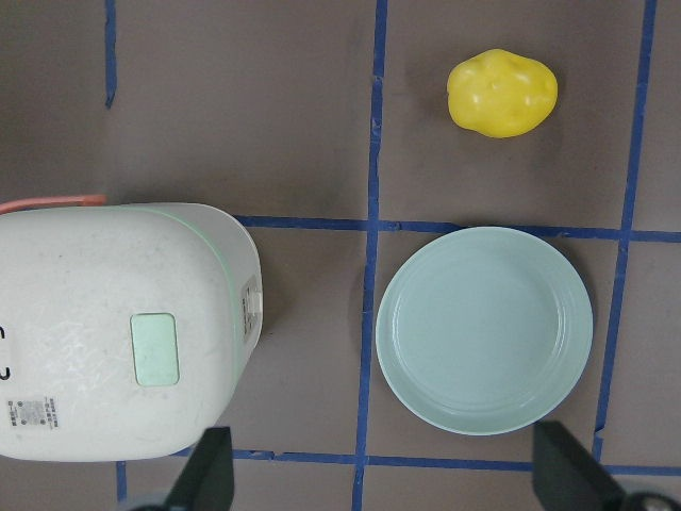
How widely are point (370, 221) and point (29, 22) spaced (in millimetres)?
363

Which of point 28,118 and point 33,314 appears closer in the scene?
point 33,314

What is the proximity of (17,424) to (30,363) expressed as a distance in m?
0.042

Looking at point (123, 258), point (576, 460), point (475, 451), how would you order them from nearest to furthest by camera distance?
point (576, 460) → point (123, 258) → point (475, 451)

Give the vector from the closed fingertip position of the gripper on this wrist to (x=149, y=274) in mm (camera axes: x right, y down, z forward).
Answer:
(-128, -47, 133)

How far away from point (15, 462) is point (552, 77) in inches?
25.46

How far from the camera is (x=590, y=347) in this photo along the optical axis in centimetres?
46.7

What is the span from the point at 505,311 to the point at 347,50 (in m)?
0.286

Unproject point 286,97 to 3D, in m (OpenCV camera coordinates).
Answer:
(-0.056, -0.143, 0.454)

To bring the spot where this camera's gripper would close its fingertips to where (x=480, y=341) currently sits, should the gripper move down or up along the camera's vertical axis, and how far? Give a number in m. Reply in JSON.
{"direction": "down", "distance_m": 0.026}

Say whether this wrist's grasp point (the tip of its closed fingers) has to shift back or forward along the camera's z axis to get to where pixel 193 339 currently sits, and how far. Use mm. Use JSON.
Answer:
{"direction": "forward", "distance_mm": 139}

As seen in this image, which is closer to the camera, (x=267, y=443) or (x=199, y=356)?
(x=199, y=356)

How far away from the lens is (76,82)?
1.489 feet

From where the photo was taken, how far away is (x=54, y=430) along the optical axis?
30.5 cm

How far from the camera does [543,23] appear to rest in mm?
440

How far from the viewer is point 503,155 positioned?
45.9 centimetres

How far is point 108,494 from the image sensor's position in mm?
517

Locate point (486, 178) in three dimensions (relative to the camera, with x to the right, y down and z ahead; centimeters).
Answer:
(13.1, -6.9, 46.2)

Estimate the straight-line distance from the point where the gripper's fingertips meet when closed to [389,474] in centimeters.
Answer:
39.0

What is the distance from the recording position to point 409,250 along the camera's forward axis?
1.554ft

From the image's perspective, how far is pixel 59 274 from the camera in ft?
0.954

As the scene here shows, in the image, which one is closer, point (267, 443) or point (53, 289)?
point (53, 289)

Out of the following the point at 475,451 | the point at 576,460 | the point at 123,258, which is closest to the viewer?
the point at 576,460

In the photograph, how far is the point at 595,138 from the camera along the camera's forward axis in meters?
0.455

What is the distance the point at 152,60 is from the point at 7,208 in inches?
7.76

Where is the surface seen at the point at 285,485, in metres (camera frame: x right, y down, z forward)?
(-0.064, 0.244, 0.512)
